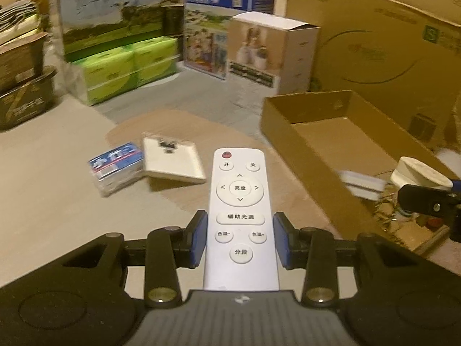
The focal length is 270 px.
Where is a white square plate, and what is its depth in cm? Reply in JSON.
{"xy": [173, 163], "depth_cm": 37.2}
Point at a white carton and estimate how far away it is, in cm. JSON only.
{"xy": [273, 52], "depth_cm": 45.3}
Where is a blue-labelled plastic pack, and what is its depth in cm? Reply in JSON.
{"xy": [116, 166], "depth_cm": 33.7}
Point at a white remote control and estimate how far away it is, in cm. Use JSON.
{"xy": [241, 212], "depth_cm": 15.2}
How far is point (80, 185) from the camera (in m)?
0.34
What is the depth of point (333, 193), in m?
0.32
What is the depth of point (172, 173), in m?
0.35
